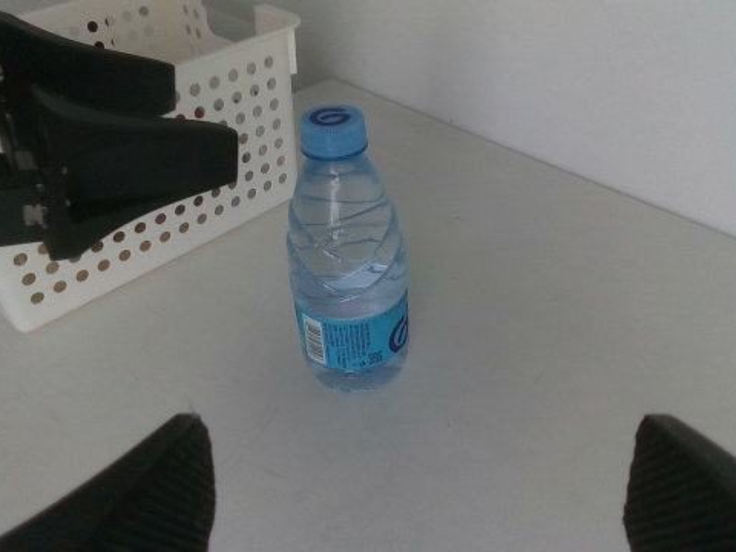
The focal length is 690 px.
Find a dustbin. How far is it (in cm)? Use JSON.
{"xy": [236, 95], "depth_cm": 48.7}
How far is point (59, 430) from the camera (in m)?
0.39
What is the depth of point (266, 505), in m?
0.34
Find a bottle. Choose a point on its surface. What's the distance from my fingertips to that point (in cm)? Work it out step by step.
Where the fingertips would meet: pixel (419, 466), depth ≈ 11.9 cm
Bottle: pixel (348, 261), depth ≈ 33.8 cm
Forward = object depth - fingertip depth = 33.8 - 11.9 = 21.9 cm
Right of the fingertips ≈ -2.1 cm
Down from the fingertips ≈ -4.1 cm
Total distance = √(forward² + right² + down²) = √(21.9² + (-2.1)² + (-4.1)²) = 22.4 cm
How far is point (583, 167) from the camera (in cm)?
58.0
